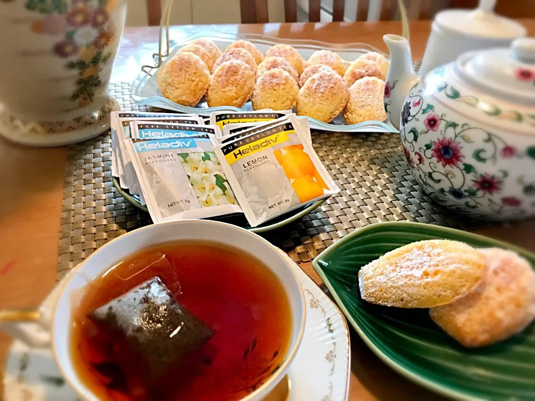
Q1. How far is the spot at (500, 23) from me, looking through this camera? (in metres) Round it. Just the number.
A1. 0.27

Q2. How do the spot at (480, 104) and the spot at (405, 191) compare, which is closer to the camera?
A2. spot at (480, 104)

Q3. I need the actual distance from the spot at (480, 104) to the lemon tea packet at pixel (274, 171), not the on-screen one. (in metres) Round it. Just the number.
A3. 0.13

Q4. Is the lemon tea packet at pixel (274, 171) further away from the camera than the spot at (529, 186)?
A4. yes

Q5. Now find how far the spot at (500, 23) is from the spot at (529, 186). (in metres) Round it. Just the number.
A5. 0.09

